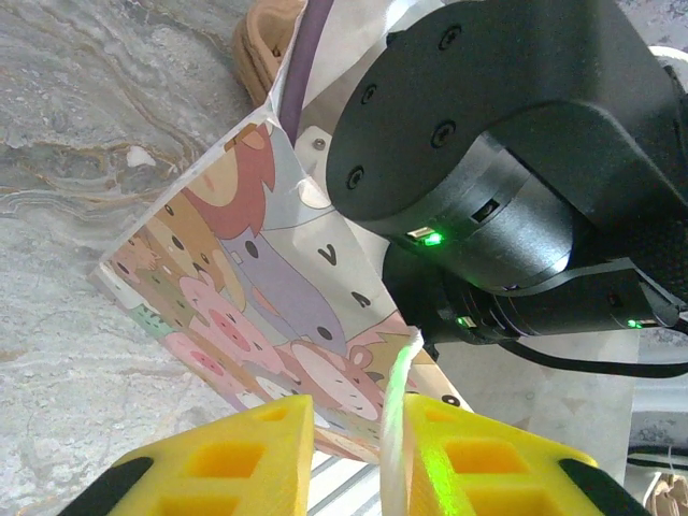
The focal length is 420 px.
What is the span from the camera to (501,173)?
0.09 metres

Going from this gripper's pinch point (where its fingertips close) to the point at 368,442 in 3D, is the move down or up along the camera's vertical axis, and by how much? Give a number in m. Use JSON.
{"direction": "down", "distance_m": 0.053}

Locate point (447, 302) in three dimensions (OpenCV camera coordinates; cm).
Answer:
(3.9, 1.8, 16.9)

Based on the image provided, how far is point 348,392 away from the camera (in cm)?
17.1

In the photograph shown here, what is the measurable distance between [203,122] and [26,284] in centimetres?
19.5

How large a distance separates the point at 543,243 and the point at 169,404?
0.31 m

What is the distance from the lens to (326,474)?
394 millimetres

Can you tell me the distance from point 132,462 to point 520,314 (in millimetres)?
132

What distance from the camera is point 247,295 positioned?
0.548ft

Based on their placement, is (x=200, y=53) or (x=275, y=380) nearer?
(x=275, y=380)

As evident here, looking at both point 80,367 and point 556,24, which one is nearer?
point 556,24

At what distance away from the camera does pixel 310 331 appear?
0.15 m

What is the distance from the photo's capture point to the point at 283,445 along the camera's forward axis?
0.221ft

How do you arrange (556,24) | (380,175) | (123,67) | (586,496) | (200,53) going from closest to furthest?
1. (586,496)
2. (556,24)
3. (380,175)
4. (123,67)
5. (200,53)

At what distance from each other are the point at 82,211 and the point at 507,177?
0.32 metres

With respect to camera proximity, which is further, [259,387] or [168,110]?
[168,110]

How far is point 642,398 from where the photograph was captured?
0.68 metres

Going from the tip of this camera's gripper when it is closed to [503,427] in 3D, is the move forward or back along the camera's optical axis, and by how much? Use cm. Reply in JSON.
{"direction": "back", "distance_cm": 2.0}

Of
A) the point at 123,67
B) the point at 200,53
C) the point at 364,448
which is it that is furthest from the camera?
the point at 200,53

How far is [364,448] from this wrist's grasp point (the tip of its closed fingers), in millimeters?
127

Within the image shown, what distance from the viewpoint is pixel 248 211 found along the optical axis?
127 mm

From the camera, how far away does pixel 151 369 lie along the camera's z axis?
12.37 inches

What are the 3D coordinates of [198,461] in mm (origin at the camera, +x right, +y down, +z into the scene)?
(-24, 32, 66)

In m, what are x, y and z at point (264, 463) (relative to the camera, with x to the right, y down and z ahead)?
(-0.012, 0.030, 0.062)

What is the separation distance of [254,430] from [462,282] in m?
0.11

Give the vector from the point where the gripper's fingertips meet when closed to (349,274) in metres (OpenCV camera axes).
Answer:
(-0.001, -0.031, 0.026)

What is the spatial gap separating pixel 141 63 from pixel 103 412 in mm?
280
